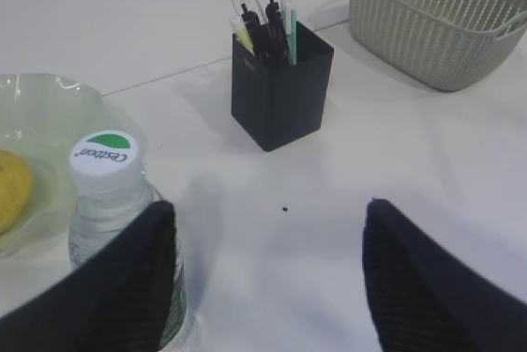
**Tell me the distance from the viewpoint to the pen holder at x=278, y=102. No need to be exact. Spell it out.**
Forty-three centimetres

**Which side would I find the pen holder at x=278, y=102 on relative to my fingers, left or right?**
Right

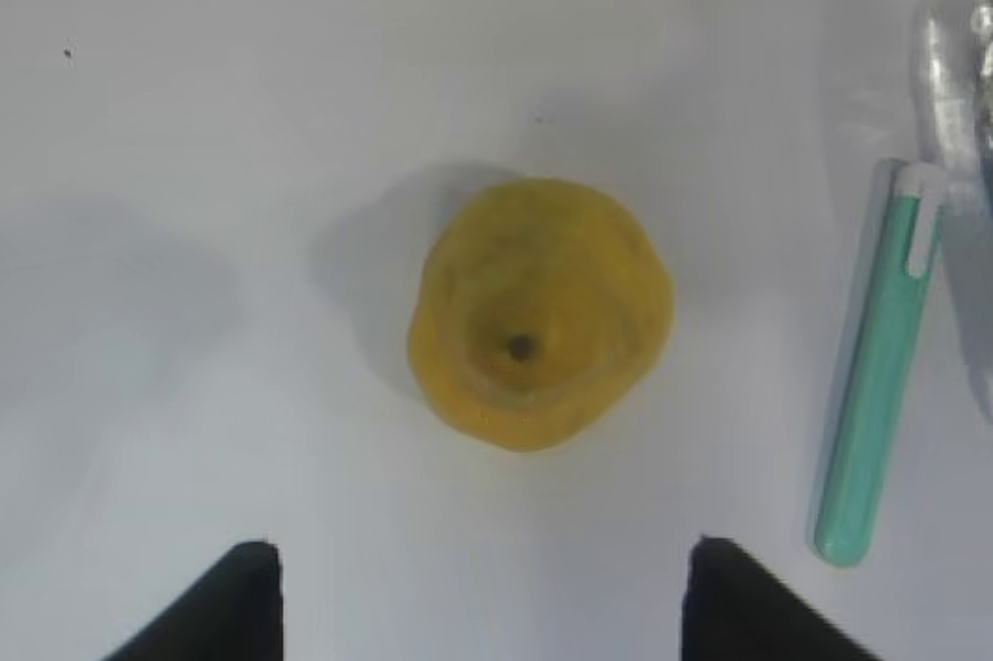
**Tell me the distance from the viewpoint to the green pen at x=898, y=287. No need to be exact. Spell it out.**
Twenty-nine centimetres

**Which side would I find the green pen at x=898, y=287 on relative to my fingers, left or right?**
Right

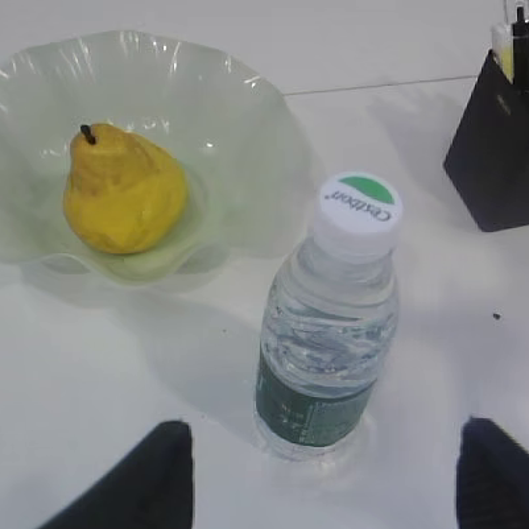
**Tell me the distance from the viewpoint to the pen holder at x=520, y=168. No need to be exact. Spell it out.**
Forty-two centimetres

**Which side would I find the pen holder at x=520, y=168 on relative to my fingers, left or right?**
Right

